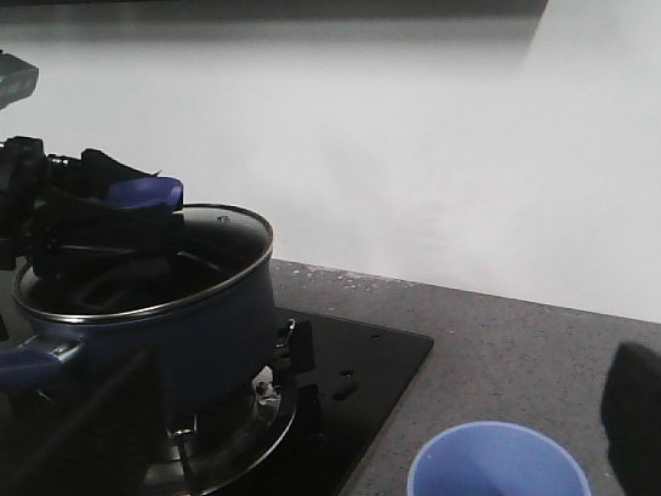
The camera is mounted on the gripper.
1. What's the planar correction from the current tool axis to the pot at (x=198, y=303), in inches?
left by 4.6; down by 3.9
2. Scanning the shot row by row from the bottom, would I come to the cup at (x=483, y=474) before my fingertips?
yes
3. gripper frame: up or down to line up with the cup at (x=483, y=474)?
down
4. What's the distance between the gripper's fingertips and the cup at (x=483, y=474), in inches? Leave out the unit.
8.9
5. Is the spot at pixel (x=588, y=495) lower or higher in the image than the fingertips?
lower
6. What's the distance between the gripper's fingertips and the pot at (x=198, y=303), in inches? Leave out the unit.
10.6
